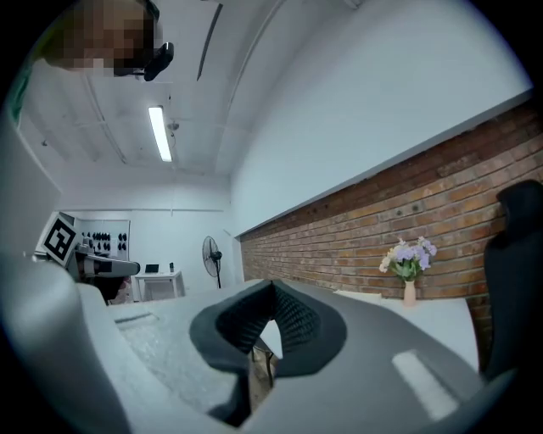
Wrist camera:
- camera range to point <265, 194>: 147.1 centimetres
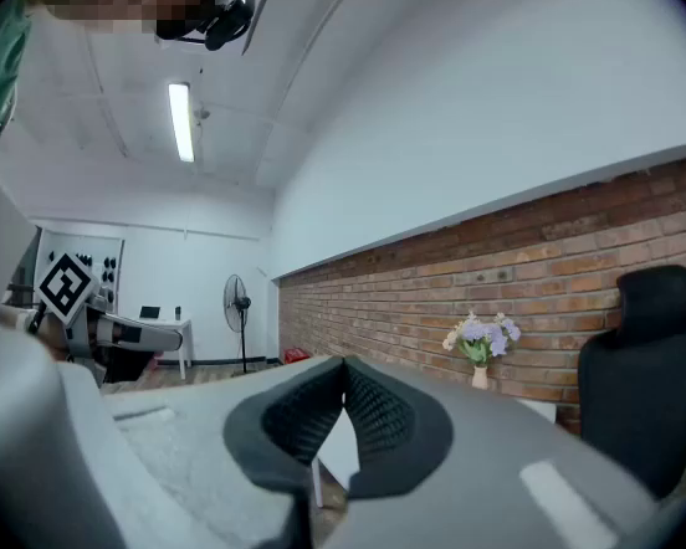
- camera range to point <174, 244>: 240.7 centimetres
